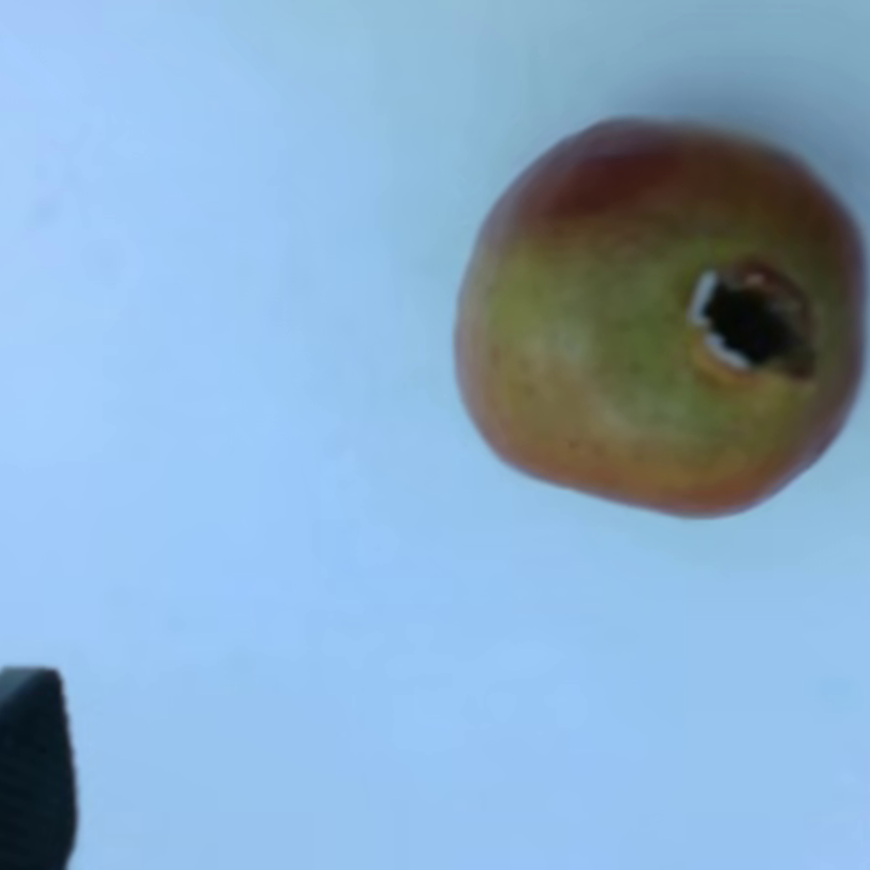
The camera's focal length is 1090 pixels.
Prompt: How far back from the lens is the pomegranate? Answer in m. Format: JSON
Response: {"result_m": 0.179}

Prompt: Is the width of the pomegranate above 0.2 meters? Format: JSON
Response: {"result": false}

